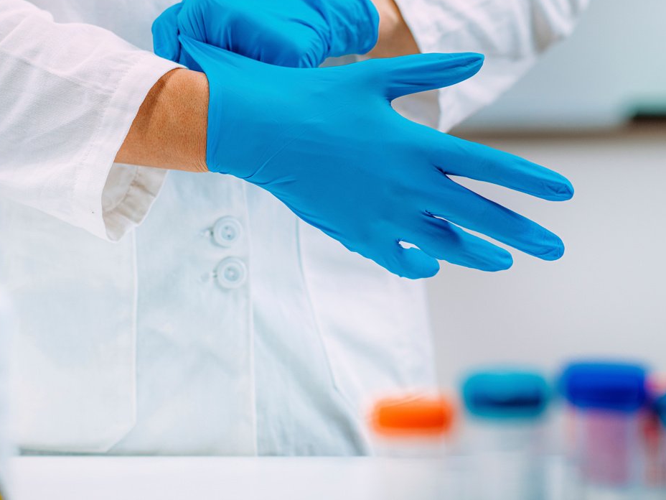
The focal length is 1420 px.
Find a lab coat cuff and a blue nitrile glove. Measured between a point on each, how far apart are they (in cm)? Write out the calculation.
Lab coat cuff: at (112, 179), depth ≈ 70.2 cm
Blue nitrile glove: at (370, 158), depth ≈ 65.7 cm
Difference in the image plane ≈ 12.6 cm
Depth difference = 70.2 − 65.7 = 4.5 cm
Straight-line distance = √(difference in the image plane² + depth difference²) = √(12.6² + 4.5²) = 13.4 cm
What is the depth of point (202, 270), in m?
0.763
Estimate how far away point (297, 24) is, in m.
0.710
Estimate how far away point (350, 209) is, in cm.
66.9
